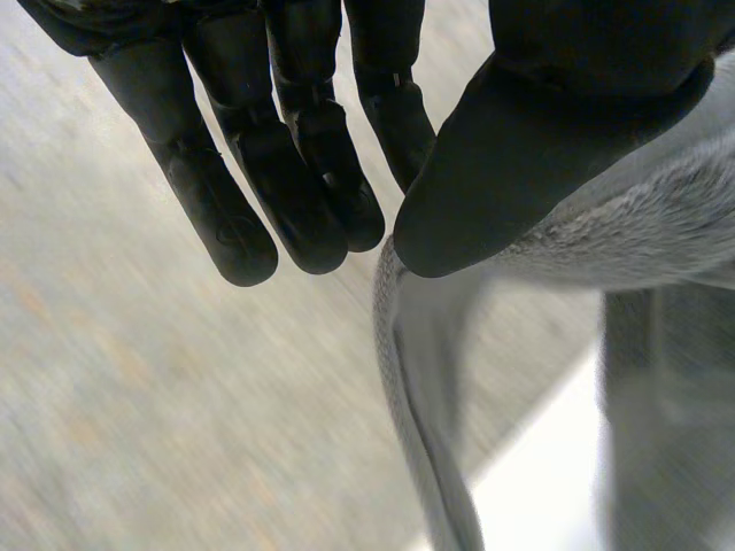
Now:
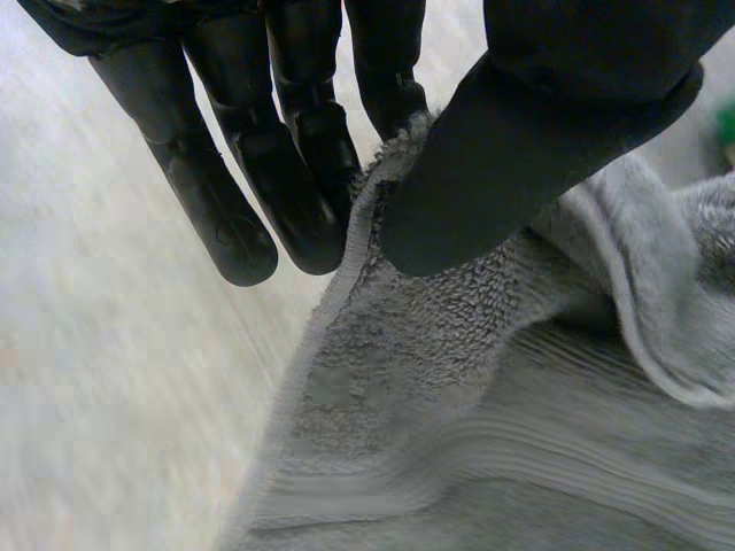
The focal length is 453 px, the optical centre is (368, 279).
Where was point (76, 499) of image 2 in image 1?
[250, 444]
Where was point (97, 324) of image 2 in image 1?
[228, 307]
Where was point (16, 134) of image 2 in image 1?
[126, 162]
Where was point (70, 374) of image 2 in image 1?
[220, 350]
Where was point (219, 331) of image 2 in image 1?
[326, 294]
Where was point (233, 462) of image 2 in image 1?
[361, 399]
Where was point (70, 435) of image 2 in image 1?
[233, 397]
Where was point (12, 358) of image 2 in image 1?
[175, 345]
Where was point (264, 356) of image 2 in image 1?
[367, 308]
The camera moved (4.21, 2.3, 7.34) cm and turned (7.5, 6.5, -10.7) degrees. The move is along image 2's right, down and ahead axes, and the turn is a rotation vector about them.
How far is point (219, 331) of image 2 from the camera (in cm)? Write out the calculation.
Match in image 1: (326, 294)
Lens distortion: small
Corrected for the turn = (326, 294) rotated by (-7.5, -6.5, 10.7) degrees = (265, 341)
Disparity in x = 265 - 219 = 46 px
Pixels from centre = 265 - 368 = -103 px
Depth = (focal length * move right - pixels from centre * move ahead) / disparity = (453 * 4.21 - (-103) * 7.34) / 46 = (1907.13 - (-756.02)) / 46 = 2663.15 / 46 = 57.9 cm
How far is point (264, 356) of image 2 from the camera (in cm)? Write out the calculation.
Match in image 1: (367, 308)
Lens distortion: small
Corrected for the turn = (367, 308) rotated by (-7.5, -6.5, 10.7) degrees = (304, 363)
Disparity in x = 304 - 264 = 40 px
Pixels from centre = 304 - 368 = -64 px
Depth = (focal length * move right - pixels from centre * move ahead) / disparity = (453 * 4.21 - (-64) * 7.34) / 40 = (1907.13 - (-469.76)) / 40 = 2376.89 / 40 = 59.4 cm
